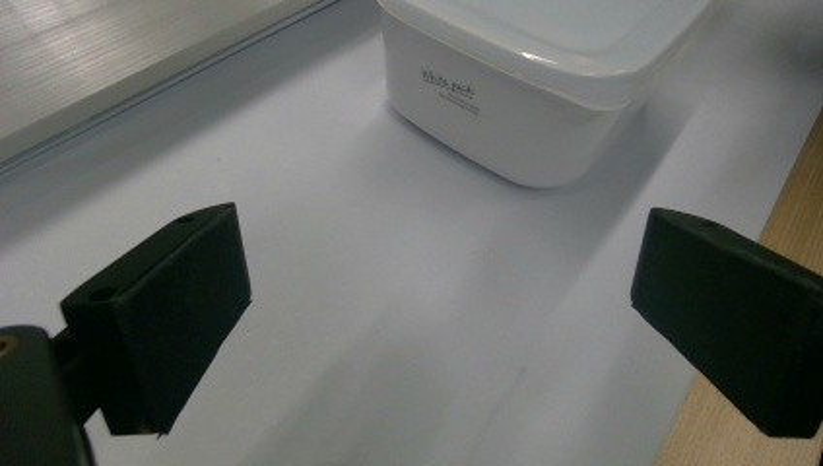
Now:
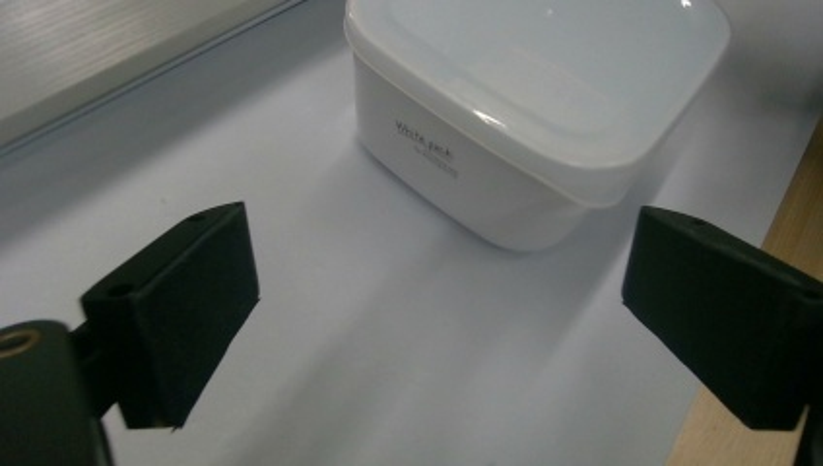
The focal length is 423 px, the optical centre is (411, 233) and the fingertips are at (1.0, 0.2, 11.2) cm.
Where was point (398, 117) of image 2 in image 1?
[423, 65]
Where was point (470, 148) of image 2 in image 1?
[489, 78]
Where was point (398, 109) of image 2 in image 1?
[423, 58]
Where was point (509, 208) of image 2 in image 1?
[529, 138]
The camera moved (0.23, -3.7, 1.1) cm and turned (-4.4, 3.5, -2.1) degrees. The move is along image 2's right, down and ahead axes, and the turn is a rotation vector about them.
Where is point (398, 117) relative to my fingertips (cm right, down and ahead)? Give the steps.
Same point in image 1: (423, 65)
Lens distortion: small
With the camera's turn undone = (423, 65) rotated by (4.4, -3.5, 2.1) degrees = (404, 26)
Parallax in y = 26 - 117 = -91 px
Pixels from centre = 26 - 233 = -207 px
Depth = (focal length * move down - pixels from centre * move ahead) / parallax = (423 * (-3.7) - (-207) * 1.1) / (-91) = (-1565.1 - (-227.7)) / (-91) = -1337.4 / (-91) = 14.7 cm
Right of the camera = (x - centre x) * depth / focal length = (398 - 411) * 14.7 / 423 = -0.5 cm
Down from the camera = (y - centre y) * depth / focal length = (117 - 233) * 14.7 / 423 = -4.0 cm
From the fingertips = (right, down, depth) - fingertips = (-0.5, -4.0, 14.7) - (1.0, 0.2, 11.2) = (-1.5, -4.2, 3.5) cm
Between the fingers? no
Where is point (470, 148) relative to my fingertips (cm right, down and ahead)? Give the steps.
Same point in image 1: (489, 78)
Lens distortion: small
With the camera's turn undone = (489, 78) rotated by (4.4, -3.5, 2.1) degrees = (471, 44)
Parallax in y = 44 - 148 = -104 px
Pixels from centre = 44 - 233 = -189 px
Depth = (focal length * move down - pixels from centre * move ahead) / parallax = (423 * (-3.7) - (-189) * 1.1) / (-104) = (-1565.1 - (-207.9)) / (-104) = -1357.2 / (-104) = 13.1 cm
Right of the camera = (x - centre x) * depth / focal length = (470 - 411) * 13.1 / 423 = 1.8 cm
Down from the camera = (y - centre y) * depth / focal length = (148 - 233) * 13.1 / 423 = -2.6 cm
From the fingertips = (right, down, depth) - fingertips = (1.8, -2.6, 13.1) - (1.0, 0.2, 11.2) = (0.8, -2.8, 1.9) cm
Between the fingers? no
